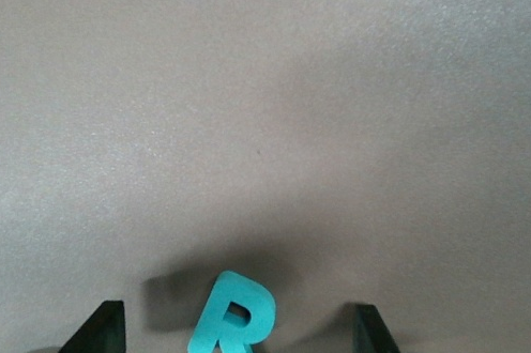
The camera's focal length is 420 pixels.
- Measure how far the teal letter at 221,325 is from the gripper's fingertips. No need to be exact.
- 0.02 m
